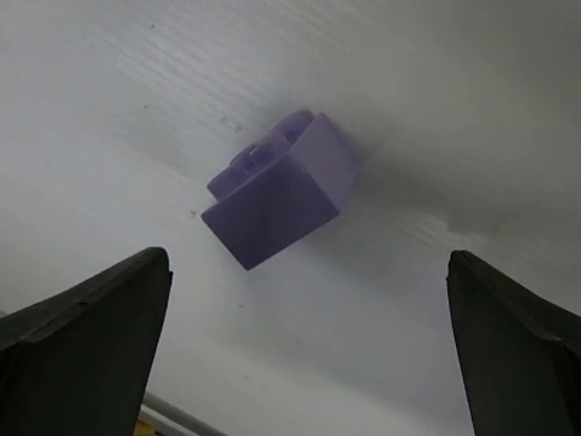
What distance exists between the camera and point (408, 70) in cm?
14.0

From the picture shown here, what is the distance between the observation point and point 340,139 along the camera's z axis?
151 mm

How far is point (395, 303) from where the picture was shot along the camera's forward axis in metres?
0.174

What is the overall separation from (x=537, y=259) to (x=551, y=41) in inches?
2.39

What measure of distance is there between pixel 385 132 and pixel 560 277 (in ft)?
0.215

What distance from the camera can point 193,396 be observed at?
0.219 meters

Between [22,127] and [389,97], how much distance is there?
0.118 m

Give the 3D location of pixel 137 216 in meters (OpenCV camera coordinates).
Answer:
(-0.050, -0.001, 0.186)

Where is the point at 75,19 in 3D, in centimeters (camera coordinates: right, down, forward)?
(-6.1, -5.7, 15.9)

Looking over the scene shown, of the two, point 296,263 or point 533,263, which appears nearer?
point 533,263

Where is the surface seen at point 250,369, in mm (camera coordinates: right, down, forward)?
(-14, 54, 204)

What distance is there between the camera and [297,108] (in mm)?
153

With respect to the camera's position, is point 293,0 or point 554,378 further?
point 293,0

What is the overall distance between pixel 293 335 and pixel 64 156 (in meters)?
0.095

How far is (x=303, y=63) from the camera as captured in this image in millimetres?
147

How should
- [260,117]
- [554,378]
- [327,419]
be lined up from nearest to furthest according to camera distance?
[554,378]
[260,117]
[327,419]

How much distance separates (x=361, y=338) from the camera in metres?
0.184

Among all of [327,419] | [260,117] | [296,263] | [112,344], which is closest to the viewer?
[112,344]

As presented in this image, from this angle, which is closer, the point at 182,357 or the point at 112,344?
the point at 112,344

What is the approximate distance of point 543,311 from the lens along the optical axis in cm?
9.6

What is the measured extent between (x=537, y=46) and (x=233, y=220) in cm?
8.5

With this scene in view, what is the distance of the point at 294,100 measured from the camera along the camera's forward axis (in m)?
0.152

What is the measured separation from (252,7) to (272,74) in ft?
0.059
